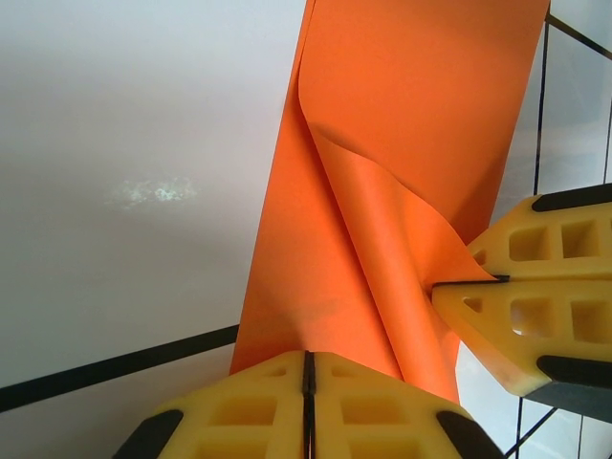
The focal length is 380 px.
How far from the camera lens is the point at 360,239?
0.094m

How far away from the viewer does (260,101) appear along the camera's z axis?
0.267 feet

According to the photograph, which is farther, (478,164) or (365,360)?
(478,164)

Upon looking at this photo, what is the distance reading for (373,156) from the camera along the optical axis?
0.103 metres

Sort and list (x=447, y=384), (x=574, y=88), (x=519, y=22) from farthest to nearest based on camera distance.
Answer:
(x=574, y=88) → (x=519, y=22) → (x=447, y=384)

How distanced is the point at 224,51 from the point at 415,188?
0.069 metres

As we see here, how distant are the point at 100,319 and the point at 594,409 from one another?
0.394 feet

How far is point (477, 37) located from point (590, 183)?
0.139m

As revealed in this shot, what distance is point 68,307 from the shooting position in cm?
6.3

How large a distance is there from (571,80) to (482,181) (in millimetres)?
93

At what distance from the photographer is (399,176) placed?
111 mm

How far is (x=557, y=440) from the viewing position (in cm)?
22.4

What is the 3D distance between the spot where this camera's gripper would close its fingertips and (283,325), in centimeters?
1.4

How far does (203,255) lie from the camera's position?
3.03 inches

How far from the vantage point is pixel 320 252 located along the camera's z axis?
0.095m

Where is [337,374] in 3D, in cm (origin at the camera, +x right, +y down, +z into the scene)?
(0.7, 3.0, 8.0)

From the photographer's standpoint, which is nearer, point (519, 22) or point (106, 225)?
point (106, 225)

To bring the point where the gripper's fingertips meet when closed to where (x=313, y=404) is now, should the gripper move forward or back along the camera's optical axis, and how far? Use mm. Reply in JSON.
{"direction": "back", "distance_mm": 25}

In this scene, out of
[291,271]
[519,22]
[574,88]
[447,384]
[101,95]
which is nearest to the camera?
[101,95]

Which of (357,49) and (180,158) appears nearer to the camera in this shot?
(180,158)

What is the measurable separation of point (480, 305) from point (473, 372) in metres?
0.060

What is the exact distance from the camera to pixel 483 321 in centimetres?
10.4

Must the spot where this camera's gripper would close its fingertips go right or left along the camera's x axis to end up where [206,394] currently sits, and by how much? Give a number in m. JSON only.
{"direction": "left", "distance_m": 0.020}

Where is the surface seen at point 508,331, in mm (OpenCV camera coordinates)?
(54, 26, 99)

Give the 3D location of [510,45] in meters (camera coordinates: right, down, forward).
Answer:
(0.079, -0.071, 0.143)

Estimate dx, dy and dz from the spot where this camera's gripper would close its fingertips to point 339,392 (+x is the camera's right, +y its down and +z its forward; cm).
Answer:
(0.5, -0.4, -2.3)

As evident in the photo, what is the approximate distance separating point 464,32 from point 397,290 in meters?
0.090
